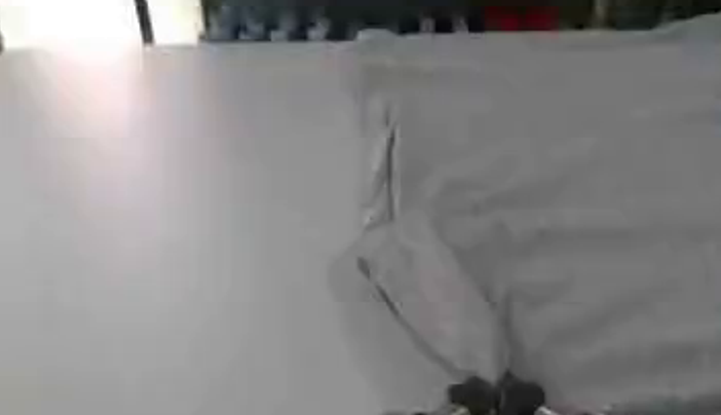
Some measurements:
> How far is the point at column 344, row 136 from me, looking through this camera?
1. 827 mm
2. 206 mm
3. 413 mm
3.
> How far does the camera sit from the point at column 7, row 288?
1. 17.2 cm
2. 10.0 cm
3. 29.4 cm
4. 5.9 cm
3.
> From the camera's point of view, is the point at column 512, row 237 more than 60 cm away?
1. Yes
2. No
2.
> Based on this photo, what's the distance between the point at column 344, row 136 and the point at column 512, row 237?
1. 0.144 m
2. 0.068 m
1.
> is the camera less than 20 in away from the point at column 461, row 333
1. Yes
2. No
1.
